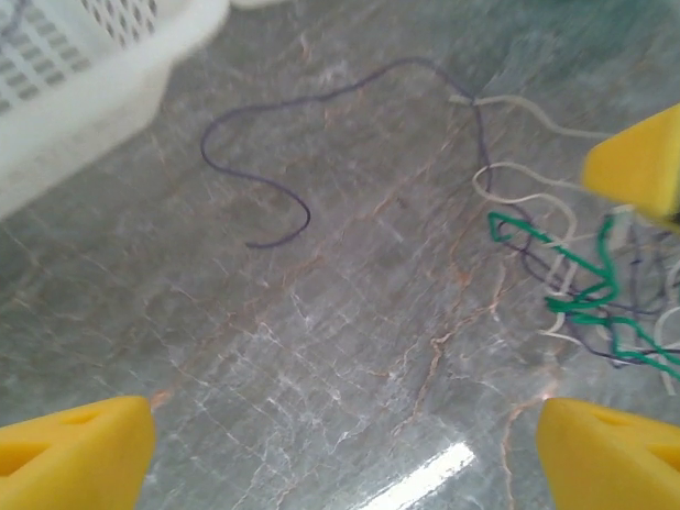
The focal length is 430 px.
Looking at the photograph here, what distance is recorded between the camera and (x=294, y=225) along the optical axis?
0.26 meters

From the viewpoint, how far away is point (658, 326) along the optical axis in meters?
0.31

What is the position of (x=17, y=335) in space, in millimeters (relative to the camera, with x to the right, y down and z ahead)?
(-159, 40, 210)

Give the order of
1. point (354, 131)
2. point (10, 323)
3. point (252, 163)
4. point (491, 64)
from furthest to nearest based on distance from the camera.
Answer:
point (491, 64)
point (354, 131)
point (252, 163)
point (10, 323)

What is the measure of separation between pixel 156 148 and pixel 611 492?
0.26 meters

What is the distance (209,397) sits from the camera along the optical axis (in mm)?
225

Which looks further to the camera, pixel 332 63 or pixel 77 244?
pixel 332 63

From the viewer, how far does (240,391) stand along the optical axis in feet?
0.75

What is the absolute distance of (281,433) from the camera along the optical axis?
0.23 m

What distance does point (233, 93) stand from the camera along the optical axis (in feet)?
0.89

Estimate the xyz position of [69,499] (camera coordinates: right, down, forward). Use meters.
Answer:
(-0.043, 0.039, 0.068)

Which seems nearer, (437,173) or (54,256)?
(54,256)

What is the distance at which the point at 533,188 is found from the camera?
313 millimetres

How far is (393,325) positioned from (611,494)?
190mm

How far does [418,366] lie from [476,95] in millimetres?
204

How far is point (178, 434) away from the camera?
21.7cm

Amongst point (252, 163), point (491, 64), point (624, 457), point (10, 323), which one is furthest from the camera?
point (491, 64)

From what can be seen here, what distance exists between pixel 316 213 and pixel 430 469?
0.16 m

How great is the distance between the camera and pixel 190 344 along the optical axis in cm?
22.9

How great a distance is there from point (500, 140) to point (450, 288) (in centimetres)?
12.2

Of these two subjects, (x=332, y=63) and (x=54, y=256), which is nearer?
(x=54, y=256)

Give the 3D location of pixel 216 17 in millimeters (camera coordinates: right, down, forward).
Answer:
(-47, -90, 163)

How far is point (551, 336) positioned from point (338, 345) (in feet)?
0.48
